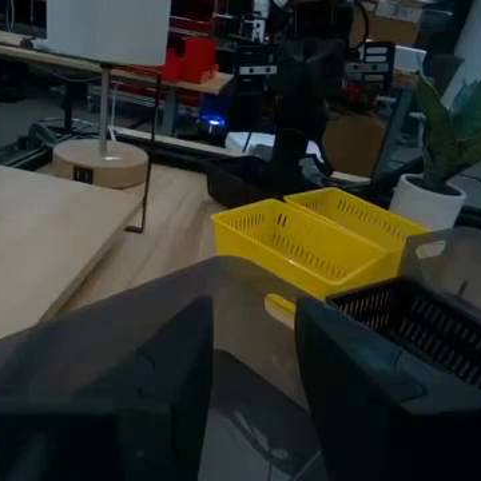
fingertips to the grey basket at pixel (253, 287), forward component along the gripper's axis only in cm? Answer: 23 cm
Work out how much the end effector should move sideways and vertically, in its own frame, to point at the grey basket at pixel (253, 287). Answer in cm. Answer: right by 1 cm, down by 10 cm
